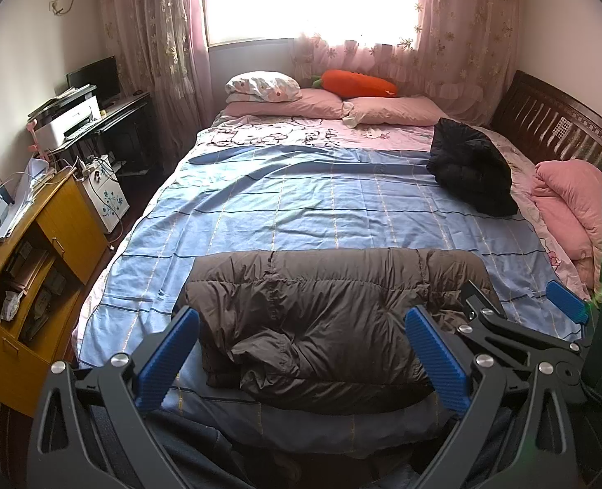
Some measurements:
What depth does the camera see the point at (351, 275) at in inches? Round it. Number only.
16

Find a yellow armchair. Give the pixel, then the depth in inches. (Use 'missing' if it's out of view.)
missing

Do you have the brown quilted puffer jacket in sight? True or false?
true

The blue striped bedsheet at (302, 205) nearer to the lens than the point at (121, 59)? True or false? (Use 'missing' if it's out of view.)
true

How far away does the point at (292, 130) sit from the point where this was shot in inches? Round it. Number only.
44

